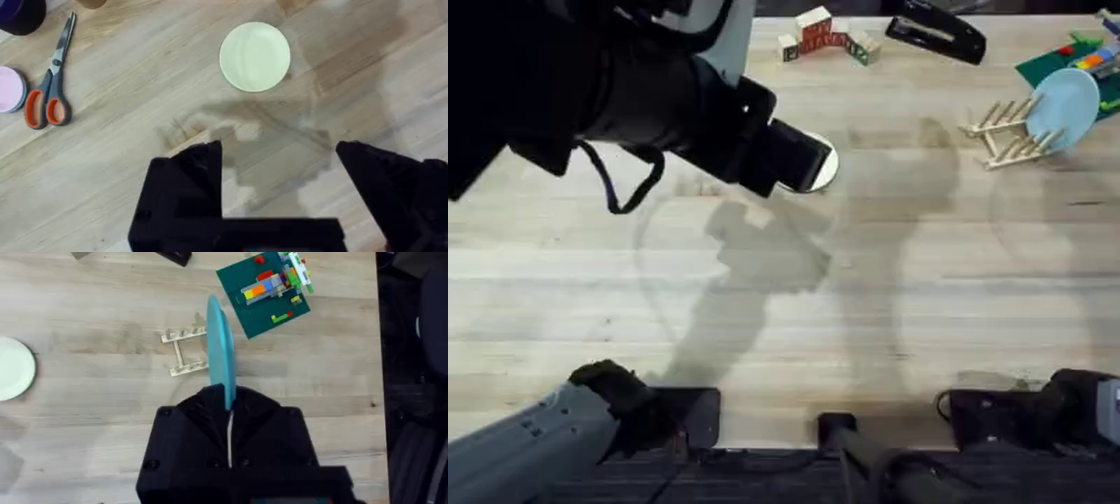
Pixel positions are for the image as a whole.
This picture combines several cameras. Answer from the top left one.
Question: Please tell me the depth of the pink dish seen at <11, 89> as seen from the camera. (Unit: cm)
Answer: 43.9 cm

Question: how far away is the cream-yellow plate seen at <255, 57> from the camera in this shot
(Unit: cm)
Answer: 41.9 cm

Question: Distance of point <352, 120> from the lens, in cm?
Answer: 41.2 cm

Question: Point <246, 157> is how far from the camera, in cm?
Answer: 42.3 cm

Question: Tell me how far into the scene point <294, 138> sits, measured from the camera. (Unit: cm)
Answer: 41.8 cm

